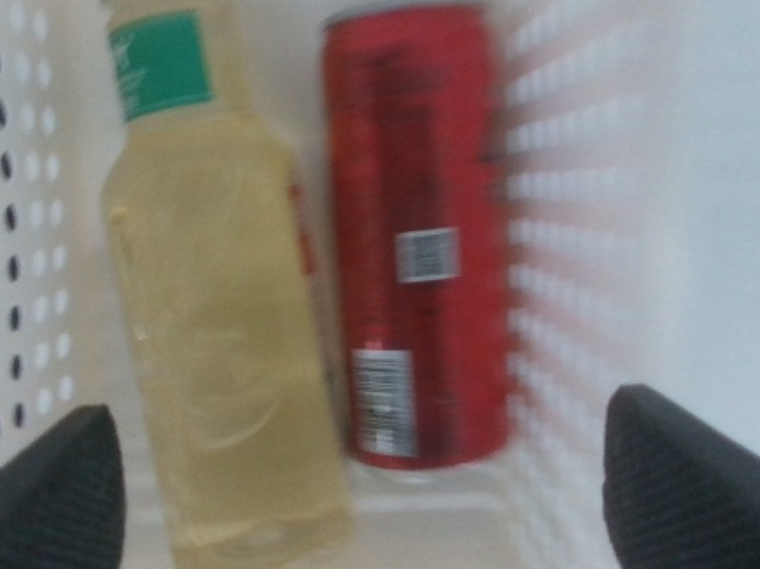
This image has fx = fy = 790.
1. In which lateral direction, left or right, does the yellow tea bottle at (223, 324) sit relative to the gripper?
left
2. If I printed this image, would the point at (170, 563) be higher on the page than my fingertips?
no
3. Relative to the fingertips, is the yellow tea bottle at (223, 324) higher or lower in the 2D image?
higher
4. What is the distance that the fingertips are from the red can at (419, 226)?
11.9 cm
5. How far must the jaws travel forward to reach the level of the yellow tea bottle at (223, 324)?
9.9 cm
